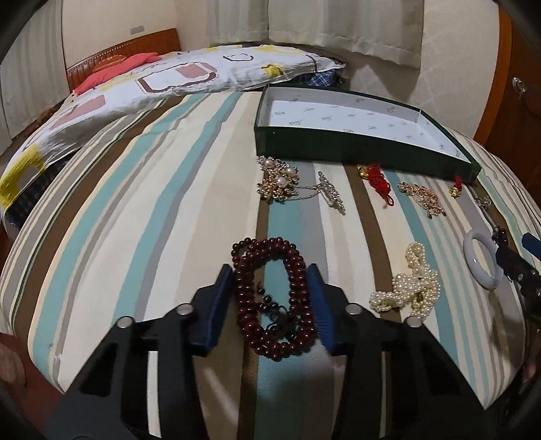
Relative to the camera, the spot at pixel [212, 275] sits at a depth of thirteen centimetres.
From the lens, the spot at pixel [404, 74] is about sixty-two centimetres away.
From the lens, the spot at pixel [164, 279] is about twelve centimetres away.
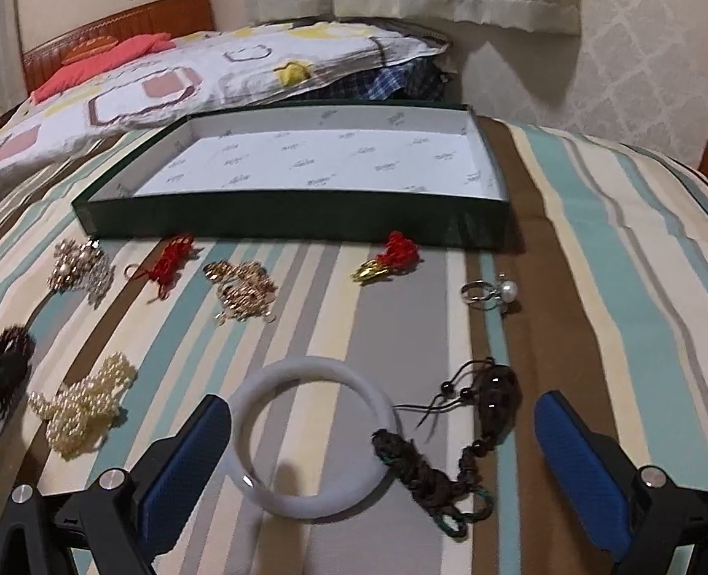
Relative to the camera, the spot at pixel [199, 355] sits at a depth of seventeen centimetres.
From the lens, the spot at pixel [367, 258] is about twenty-two centimetres away.
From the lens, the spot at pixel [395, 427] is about fourteen centimetres away.
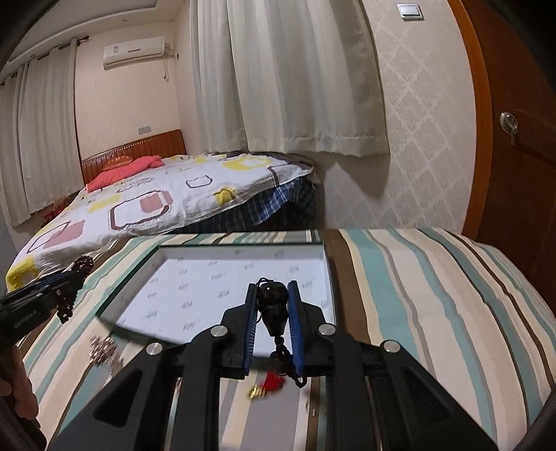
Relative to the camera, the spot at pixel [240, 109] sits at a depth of one hundred seventeen centimetres.
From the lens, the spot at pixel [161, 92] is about two hundred two centimetres away.
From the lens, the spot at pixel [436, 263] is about twenty-nine centimetres away.
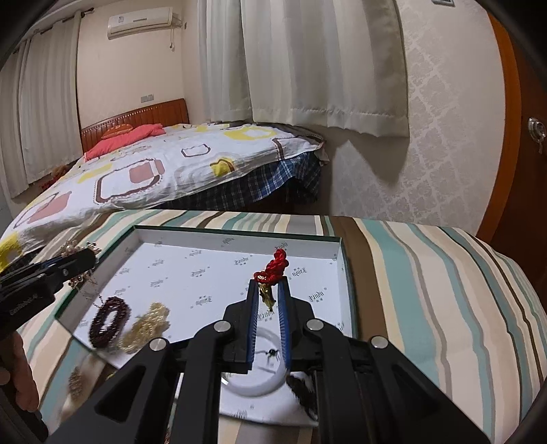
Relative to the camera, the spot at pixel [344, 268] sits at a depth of twenty-two centimetres.
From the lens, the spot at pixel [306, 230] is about thirty-two centimetres away.
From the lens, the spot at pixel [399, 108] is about forty-eight centimetres away.
